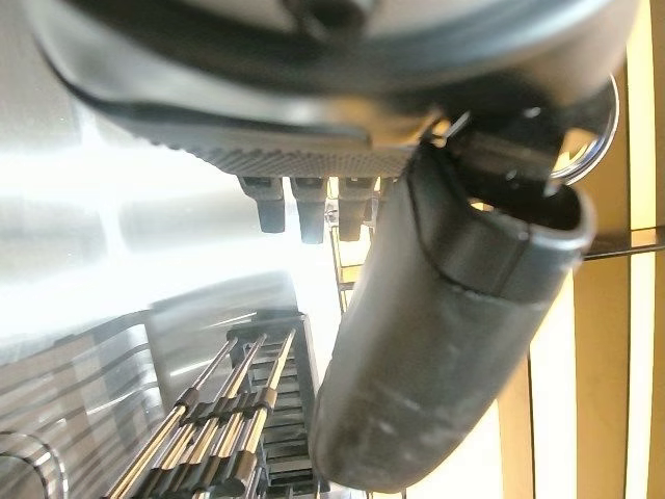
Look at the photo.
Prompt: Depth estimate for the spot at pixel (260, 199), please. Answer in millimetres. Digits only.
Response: 130

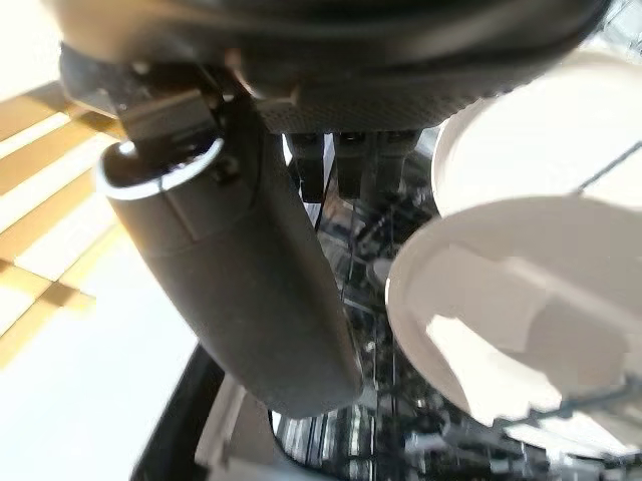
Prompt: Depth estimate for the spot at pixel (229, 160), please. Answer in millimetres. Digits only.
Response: 48

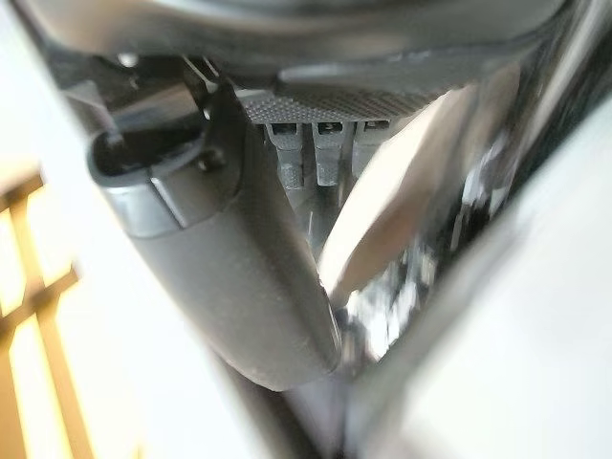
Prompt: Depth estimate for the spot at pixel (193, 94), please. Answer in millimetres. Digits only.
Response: 49

